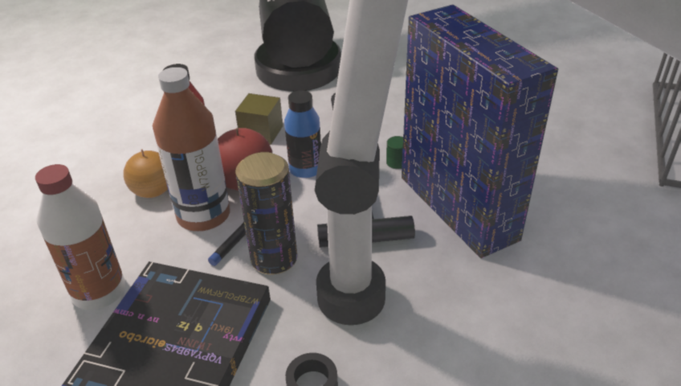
closer to camera: the can @ (267, 211) or the cube @ (260, 115)? Format: JSON
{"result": "can"}
I'd like the distance from the camera to the marker @ (227, 245). Give it in cm. Format: JSON
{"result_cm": 72.8}
Next, the distance between the can @ (267, 211) and the marker @ (227, 245). Give it in cm. Format: JSON
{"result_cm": 10.9}
What depth would a depth sensor at the camera report for the spot at pixel (128, 355), in cm? Format: JSON
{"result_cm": 60.3}
How far does the spot at pixel (285, 65) sit from the spot at pixel (262, 161), in cm? Format: JSON
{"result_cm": 38.9}
Depth estimate for the cylinder @ (394, 152), please. Give it in cm. Format: JSON
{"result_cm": 82.7}
Depth reading at the spot at pixel (74, 277), in cm? Format: JSON
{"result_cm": 64.3}
Please tell me the depth of the spot at pixel (262, 161) as seen from the camera. Give it in cm. Format: JSON
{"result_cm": 64.4}
